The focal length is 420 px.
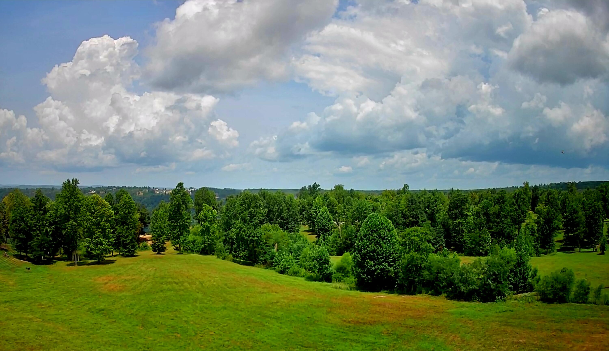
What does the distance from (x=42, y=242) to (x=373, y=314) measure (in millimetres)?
55440

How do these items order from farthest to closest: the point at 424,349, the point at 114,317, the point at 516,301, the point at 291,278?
the point at 291,278 → the point at 516,301 → the point at 114,317 → the point at 424,349

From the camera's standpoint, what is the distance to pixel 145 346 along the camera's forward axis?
35.6 meters

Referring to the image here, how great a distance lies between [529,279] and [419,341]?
26818 mm

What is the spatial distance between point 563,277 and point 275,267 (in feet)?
153

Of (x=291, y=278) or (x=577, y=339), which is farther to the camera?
(x=291, y=278)

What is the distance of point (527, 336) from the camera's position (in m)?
38.2

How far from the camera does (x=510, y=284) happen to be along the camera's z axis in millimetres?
55281

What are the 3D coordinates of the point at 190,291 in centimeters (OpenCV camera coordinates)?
(-1470, 1496, 5356)

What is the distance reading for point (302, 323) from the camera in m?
43.3

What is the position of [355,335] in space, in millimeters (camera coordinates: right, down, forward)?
(4964, 15419, 40125)

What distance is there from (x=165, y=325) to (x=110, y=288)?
1689cm

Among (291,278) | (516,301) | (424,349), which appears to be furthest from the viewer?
(291,278)

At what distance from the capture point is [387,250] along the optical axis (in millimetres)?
60344

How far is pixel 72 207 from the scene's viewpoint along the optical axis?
2709 inches

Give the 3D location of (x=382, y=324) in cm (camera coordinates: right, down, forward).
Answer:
(806, 1550, 4319)

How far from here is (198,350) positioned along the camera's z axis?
35.2 meters

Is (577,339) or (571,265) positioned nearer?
(577,339)

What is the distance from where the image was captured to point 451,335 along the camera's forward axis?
39125mm

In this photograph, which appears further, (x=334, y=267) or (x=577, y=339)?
(x=334, y=267)

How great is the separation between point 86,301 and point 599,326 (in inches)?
2134

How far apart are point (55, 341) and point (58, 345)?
1.05 meters

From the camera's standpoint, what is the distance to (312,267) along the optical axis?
70688mm
